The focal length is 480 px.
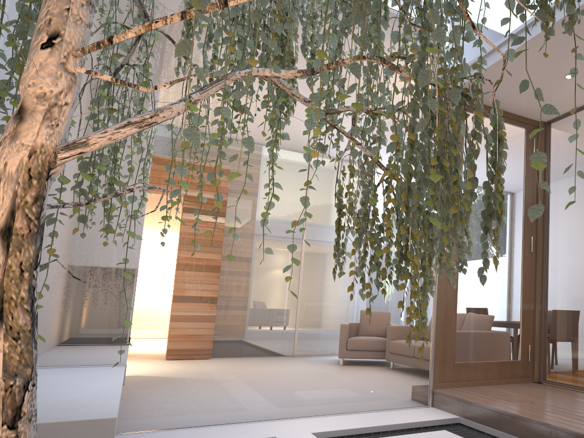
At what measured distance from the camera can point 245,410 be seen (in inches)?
127

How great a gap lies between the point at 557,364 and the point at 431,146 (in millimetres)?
3402

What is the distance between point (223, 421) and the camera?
3.18 meters

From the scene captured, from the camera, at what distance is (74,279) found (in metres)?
3.12

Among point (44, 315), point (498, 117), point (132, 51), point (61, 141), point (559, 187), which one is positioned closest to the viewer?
point (61, 141)

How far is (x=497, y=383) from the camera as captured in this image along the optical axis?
3736mm

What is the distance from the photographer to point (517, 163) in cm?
414

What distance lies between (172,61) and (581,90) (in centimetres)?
303

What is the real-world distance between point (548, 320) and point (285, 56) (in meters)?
3.37

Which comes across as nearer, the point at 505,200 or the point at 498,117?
the point at 498,117

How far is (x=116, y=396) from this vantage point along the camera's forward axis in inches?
82.8

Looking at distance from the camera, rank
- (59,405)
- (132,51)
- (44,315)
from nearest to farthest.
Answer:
(132,51)
(59,405)
(44,315)

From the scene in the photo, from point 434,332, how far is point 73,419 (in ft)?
8.64

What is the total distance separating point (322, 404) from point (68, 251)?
1.80 metres

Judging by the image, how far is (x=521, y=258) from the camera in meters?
4.01

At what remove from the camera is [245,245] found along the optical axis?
3387 millimetres

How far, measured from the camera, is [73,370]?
9.62 ft

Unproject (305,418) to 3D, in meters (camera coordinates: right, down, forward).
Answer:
(0.10, 1.36, 3.30)

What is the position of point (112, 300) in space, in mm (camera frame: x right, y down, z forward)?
(-990, 481, 3145)

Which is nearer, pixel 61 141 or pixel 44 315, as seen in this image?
pixel 61 141

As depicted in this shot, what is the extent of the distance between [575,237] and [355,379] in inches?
86.6

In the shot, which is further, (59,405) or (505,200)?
(505,200)

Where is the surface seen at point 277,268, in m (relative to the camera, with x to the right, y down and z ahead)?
(-0.09, 0.33, 3.42)
